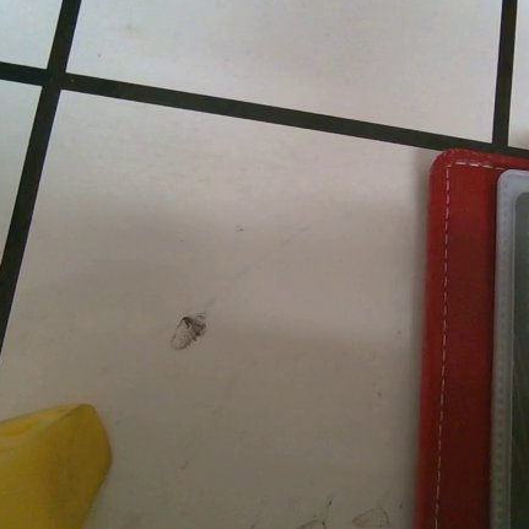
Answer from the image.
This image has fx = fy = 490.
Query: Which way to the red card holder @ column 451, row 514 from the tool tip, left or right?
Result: Right.
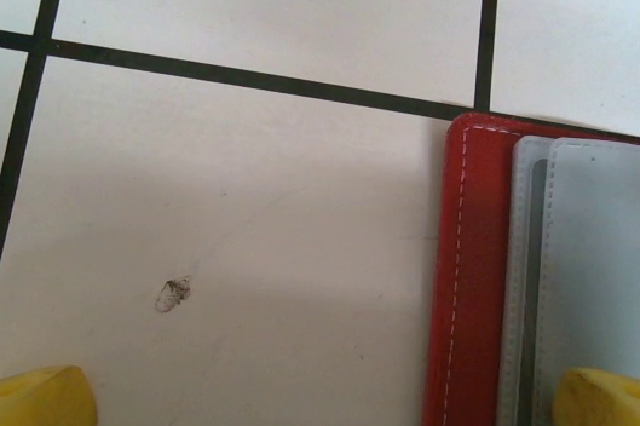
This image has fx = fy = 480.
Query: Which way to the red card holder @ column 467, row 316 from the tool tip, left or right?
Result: Right.
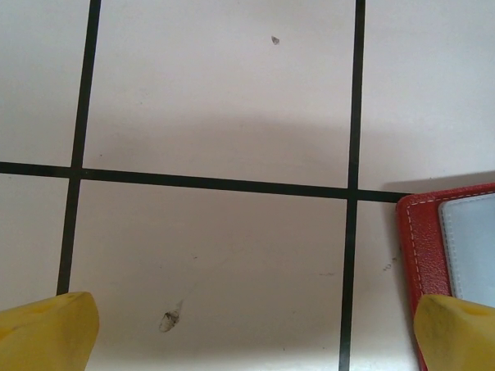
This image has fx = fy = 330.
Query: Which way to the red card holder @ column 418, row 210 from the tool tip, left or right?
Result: Right.
